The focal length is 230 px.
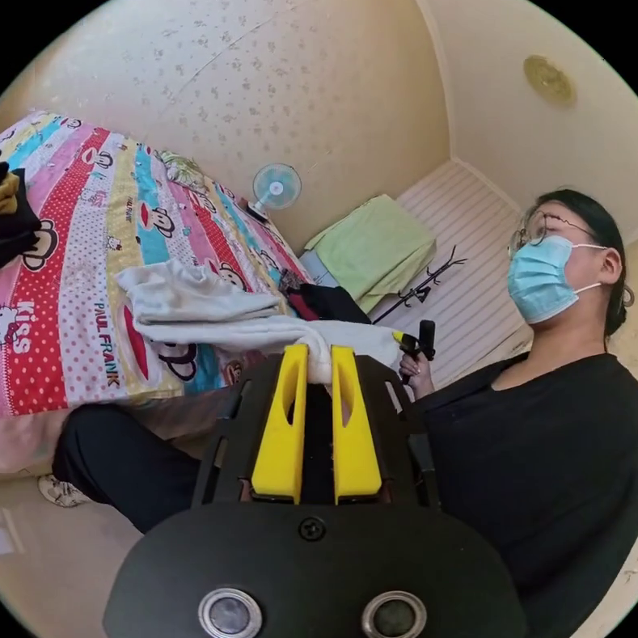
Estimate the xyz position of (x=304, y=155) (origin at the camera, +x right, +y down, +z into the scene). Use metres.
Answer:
(-0.122, -1.329, 1.623)

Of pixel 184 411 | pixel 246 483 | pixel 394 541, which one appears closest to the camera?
pixel 394 541

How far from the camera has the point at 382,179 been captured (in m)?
2.183

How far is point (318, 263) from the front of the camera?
241.6 cm

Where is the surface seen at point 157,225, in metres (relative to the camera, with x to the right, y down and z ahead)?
(-0.535, -0.331, 0.632)

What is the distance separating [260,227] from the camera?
148.0cm

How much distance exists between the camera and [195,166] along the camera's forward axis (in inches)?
43.03

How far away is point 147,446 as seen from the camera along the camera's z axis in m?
0.254

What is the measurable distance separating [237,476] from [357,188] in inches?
101.09

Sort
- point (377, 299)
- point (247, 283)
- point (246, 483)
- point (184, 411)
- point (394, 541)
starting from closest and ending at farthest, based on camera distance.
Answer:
point (394, 541)
point (246, 483)
point (184, 411)
point (247, 283)
point (377, 299)

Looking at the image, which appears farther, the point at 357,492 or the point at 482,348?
the point at 482,348

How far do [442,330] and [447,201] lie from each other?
148.8 centimetres

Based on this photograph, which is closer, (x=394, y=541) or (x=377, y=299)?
(x=394, y=541)

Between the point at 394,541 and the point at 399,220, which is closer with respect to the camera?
the point at 394,541

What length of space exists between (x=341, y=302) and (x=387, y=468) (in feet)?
3.206

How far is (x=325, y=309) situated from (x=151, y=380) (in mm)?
703

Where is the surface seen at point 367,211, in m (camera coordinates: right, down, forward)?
(0.513, -1.177, 2.342)

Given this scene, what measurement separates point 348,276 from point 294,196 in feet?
3.193

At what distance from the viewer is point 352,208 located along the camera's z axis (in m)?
2.383

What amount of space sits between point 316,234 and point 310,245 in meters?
0.140

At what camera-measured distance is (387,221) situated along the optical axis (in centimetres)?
225.7

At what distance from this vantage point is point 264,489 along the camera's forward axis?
0.054 m

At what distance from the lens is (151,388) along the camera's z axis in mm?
326
